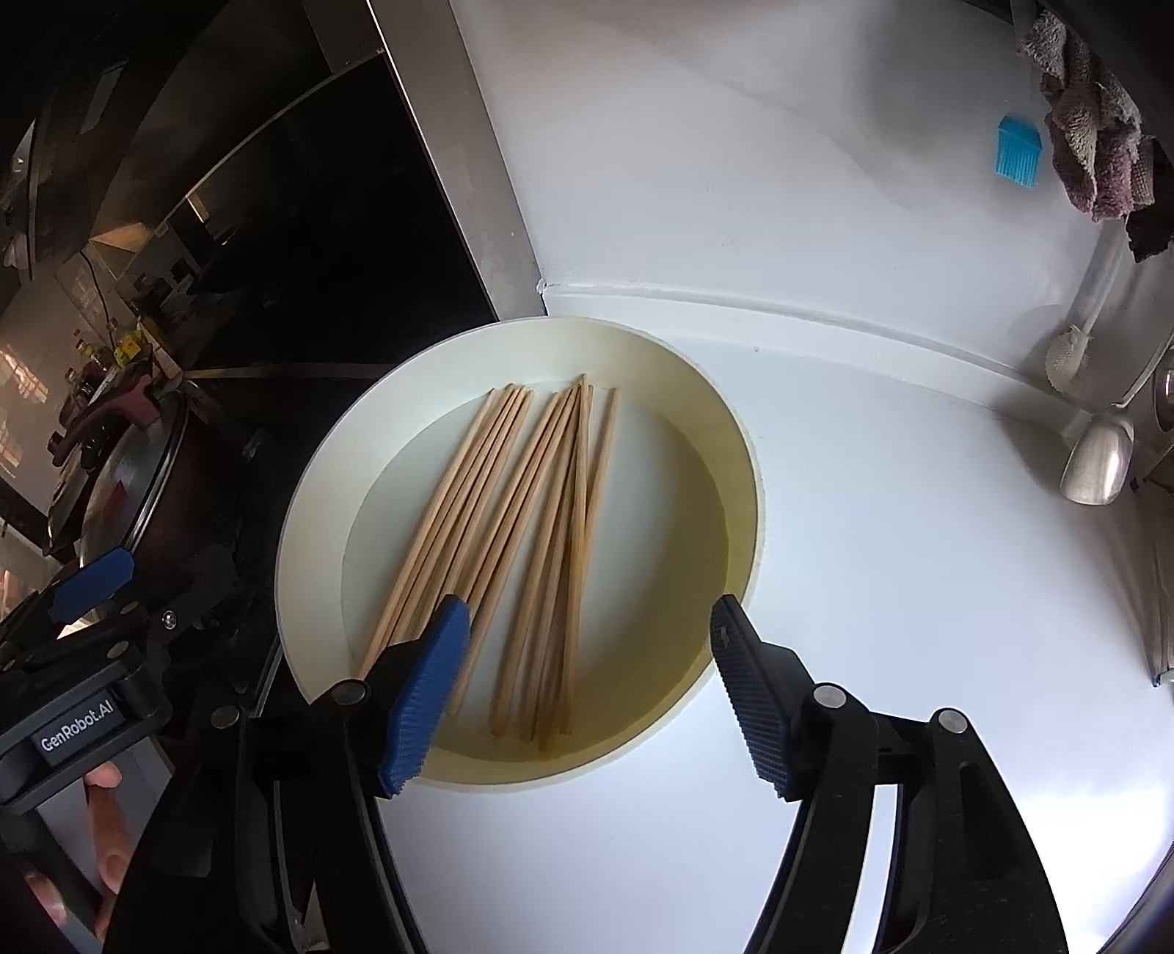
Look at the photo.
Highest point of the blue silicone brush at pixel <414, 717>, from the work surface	190 mm
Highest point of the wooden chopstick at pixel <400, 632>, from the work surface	33 mm
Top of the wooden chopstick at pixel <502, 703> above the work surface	31 mm
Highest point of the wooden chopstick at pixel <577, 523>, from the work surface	35 mm
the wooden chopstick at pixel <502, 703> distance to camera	219 mm
